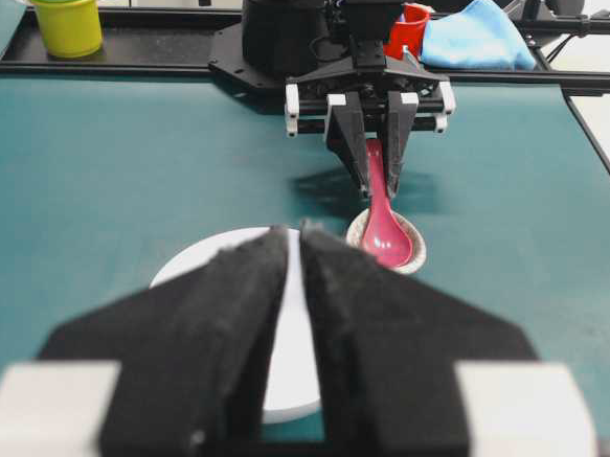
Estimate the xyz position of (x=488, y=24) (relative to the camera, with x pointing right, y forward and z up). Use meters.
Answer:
(0.223, 0.813, 0.249)

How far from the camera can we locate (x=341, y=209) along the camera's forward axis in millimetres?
555

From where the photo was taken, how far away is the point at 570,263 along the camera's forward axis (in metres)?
0.506

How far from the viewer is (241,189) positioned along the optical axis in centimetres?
57.2

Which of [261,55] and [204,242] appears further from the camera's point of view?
[261,55]

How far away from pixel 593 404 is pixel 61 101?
0.556 m

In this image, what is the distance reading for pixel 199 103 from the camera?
0.689 metres

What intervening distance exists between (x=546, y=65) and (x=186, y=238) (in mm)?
515

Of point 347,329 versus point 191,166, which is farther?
point 191,166

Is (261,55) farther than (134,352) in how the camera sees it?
Yes

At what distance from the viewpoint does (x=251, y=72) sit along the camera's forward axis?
0.704m

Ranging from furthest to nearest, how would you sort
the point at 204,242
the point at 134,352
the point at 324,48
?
the point at 324,48, the point at 204,242, the point at 134,352

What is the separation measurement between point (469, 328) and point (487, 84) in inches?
28.13

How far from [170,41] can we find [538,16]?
1.756 feet

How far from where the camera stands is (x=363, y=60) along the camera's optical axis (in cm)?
51.6

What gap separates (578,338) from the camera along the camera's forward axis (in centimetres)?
44.8

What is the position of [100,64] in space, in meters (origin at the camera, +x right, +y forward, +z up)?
(-0.227, 0.732, 0.183)

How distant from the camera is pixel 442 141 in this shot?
641 mm

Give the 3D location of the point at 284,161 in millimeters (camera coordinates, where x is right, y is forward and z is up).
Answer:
(-19, 608, 61)

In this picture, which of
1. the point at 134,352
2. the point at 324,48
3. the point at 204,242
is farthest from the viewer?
the point at 324,48

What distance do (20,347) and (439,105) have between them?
0.353 m

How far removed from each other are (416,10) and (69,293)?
50.7cm

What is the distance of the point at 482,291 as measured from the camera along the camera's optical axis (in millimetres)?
480
